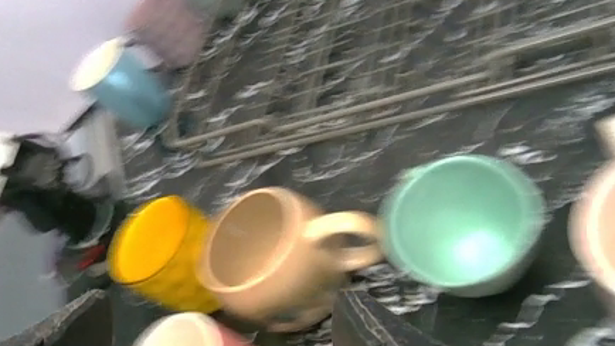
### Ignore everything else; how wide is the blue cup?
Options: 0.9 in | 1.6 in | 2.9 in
2.9 in

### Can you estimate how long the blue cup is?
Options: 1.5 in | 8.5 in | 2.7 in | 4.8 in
4.8 in

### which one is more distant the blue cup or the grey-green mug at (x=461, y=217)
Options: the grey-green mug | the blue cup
the blue cup

